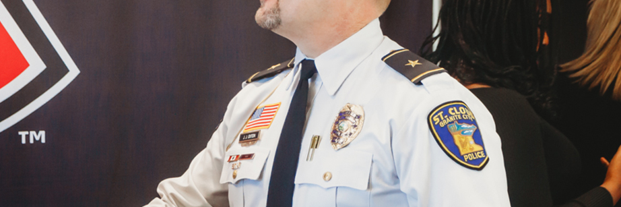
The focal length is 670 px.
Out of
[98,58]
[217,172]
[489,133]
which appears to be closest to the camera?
[489,133]

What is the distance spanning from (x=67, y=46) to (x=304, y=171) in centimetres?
111

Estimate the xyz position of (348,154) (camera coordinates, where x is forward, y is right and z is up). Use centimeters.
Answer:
(120, 7, -9)

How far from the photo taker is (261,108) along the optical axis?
4.71 ft

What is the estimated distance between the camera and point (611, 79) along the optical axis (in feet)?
6.89

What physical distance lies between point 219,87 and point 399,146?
3.63 ft

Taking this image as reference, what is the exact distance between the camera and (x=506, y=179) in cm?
128

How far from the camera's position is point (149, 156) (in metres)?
2.12

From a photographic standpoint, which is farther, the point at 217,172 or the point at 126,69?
the point at 126,69

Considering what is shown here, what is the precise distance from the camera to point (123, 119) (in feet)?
6.88

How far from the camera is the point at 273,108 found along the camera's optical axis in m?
1.40

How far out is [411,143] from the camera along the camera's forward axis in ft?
3.74

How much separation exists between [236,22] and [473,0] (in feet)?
2.75

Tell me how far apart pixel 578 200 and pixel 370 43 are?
2.19 feet

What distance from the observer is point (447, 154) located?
1.10m

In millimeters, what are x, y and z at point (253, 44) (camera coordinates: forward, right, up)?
(2180, -185, 194)

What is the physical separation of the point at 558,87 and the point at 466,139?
3.92 ft

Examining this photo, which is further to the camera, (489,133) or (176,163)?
(176,163)

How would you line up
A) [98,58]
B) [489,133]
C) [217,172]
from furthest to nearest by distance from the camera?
[98,58], [217,172], [489,133]

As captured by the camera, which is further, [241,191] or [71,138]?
[71,138]

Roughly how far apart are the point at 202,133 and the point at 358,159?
42.0 inches

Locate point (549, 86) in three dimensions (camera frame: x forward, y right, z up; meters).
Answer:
(1.66, 0.59, 0.04)

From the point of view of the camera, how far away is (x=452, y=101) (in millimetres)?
1165
